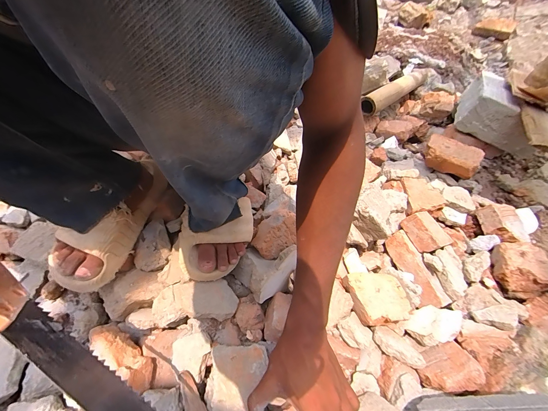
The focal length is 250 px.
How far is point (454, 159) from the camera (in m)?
0.599
